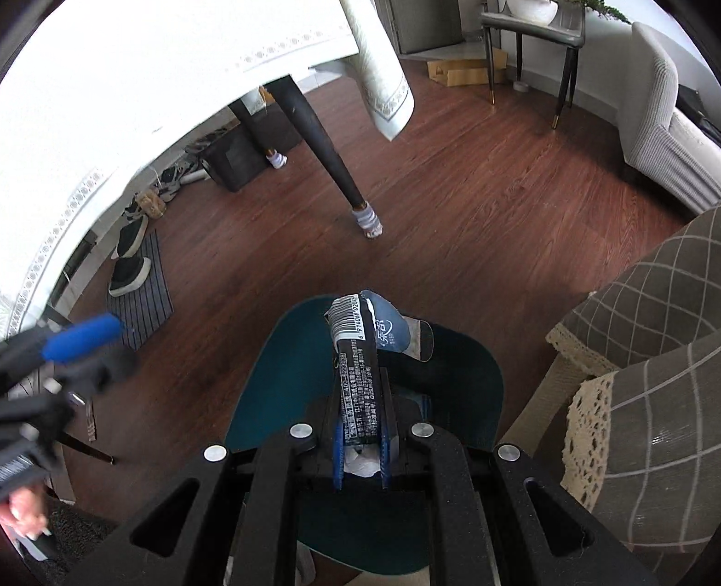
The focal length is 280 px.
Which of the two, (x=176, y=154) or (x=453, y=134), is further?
(x=176, y=154)

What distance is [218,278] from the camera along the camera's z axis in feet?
2.37

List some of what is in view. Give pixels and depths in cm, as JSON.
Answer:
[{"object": "bin", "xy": [270, 382], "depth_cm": 27.2}, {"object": "striped mat", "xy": [145, 290], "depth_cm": 79.6}, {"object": "black wrapper", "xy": [356, 374], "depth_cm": 9.6}]

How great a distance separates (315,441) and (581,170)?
1.04 meters

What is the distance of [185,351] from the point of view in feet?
2.06

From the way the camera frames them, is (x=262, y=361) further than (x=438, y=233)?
No

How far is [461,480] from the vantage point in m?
0.06

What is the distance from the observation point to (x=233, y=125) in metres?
0.75

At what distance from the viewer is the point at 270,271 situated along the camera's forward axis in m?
0.69

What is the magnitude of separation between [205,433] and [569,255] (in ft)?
3.07

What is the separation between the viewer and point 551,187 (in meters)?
0.64

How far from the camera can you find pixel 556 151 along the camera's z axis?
0.71 metres

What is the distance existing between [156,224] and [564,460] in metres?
1.43

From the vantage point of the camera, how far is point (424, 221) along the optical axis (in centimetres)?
66.1

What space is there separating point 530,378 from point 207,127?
1130mm

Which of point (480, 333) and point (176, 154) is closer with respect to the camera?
point (480, 333)

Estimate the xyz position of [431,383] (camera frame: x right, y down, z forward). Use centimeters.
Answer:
(11.1, 14.0, 41.6)

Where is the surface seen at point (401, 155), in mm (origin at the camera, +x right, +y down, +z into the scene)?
(129, -434, 813)
